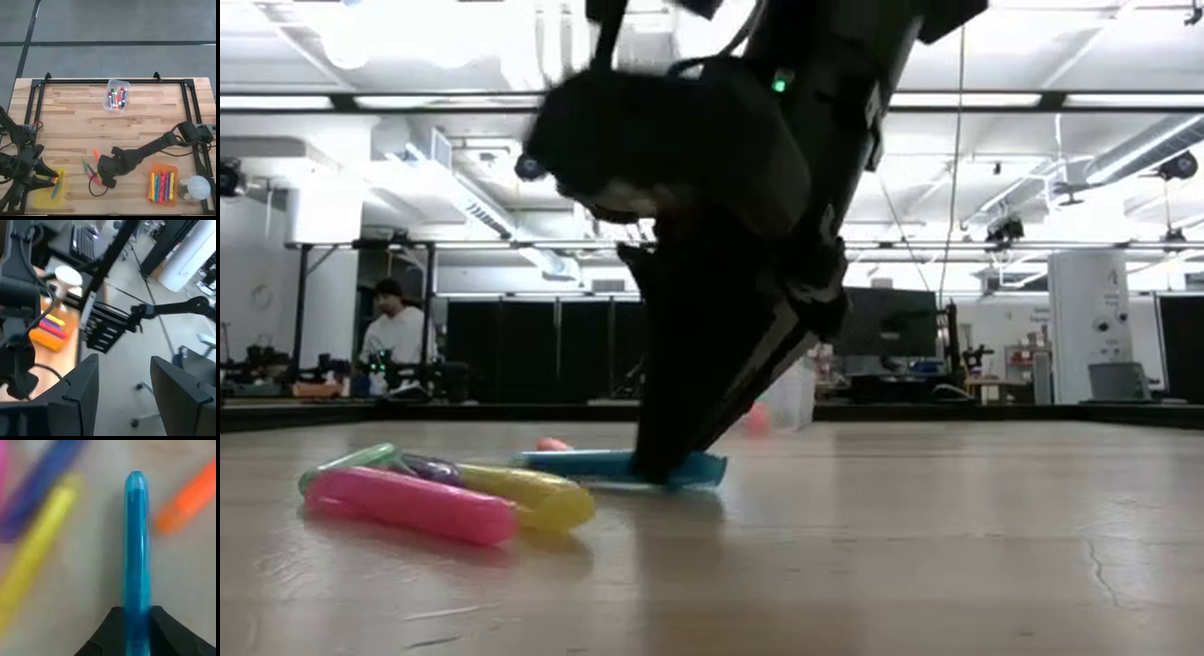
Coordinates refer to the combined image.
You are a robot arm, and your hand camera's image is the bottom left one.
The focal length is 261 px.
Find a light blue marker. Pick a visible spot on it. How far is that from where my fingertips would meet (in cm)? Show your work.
Where the fingertips would meet: at (141, 621), depth ~ 10.9 cm
Light blue marker: at (135, 539), depth ~ 10.1 cm
Forward = object depth - fingertip depth = 10.1 - 10.9 = -0.8 cm
Right of the fingertips ~ -0.3 cm
Down from the fingertips ~ -3.3 cm
Distance = sqrt(forward**2 + right**2 + down**2) = sqrt((-0.8)**2 + (-0.3)**2 + (-3.3)**2) = 3.4 cm
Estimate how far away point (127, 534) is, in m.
0.10
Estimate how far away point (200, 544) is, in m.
0.11
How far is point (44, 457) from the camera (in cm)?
11.2
